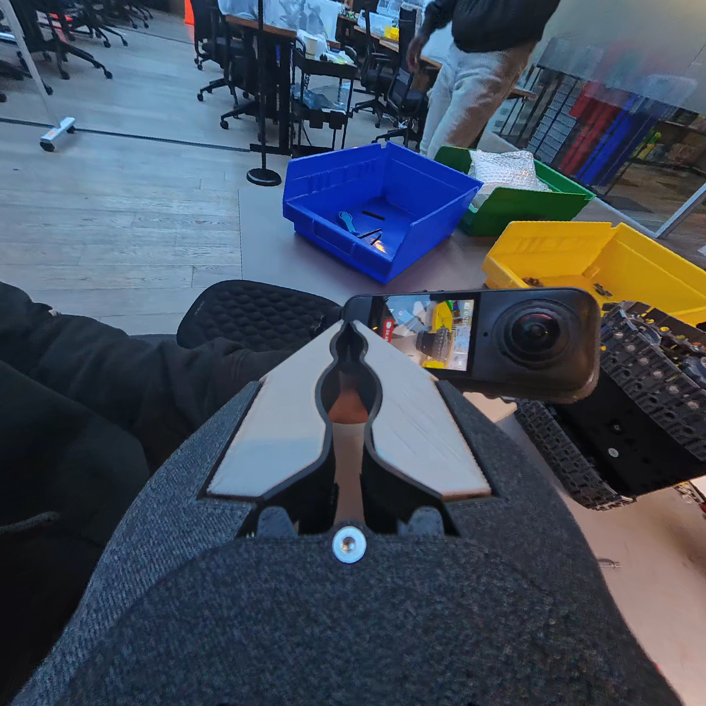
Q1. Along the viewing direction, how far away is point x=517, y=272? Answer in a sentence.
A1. The distance between the lens and point x=517, y=272 is 52.0 cm.

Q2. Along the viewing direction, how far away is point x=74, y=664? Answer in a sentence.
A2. The distance between the lens and point x=74, y=664 is 4.2 cm.

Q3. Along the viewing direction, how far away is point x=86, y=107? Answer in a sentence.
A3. The distance between the lens and point x=86, y=107 is 242.8 cm.

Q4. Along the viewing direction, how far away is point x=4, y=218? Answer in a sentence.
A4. The distance between the lens and point x=4, y=218 is 140.7 cm.

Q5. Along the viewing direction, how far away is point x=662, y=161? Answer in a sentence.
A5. The distance between the lens and point x=662, y=161 is 407.0 cm.

